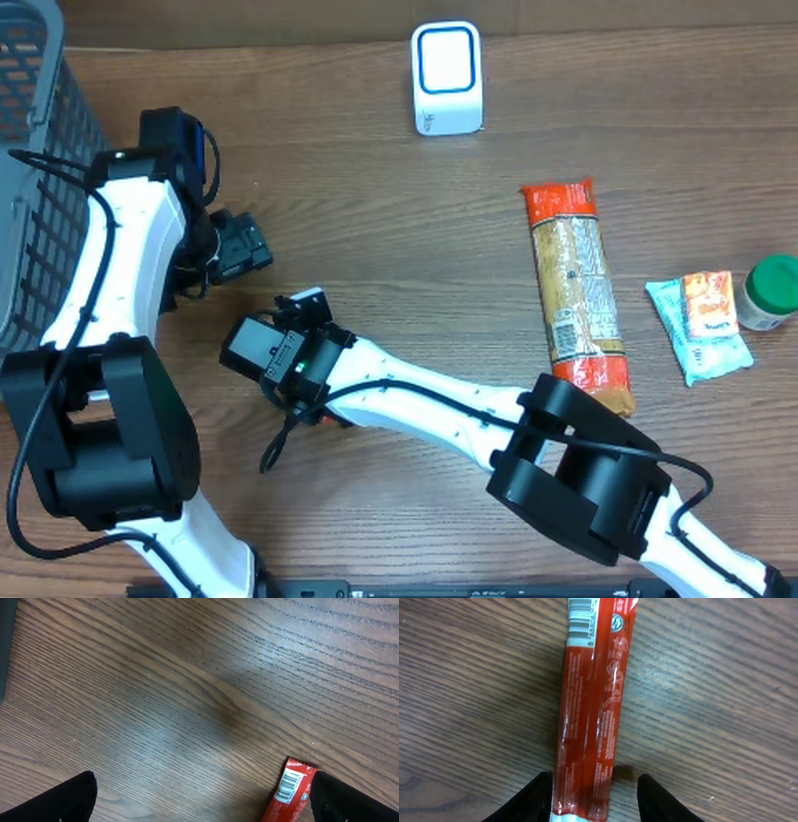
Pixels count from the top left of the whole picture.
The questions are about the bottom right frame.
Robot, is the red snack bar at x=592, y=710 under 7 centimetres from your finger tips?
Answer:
yep
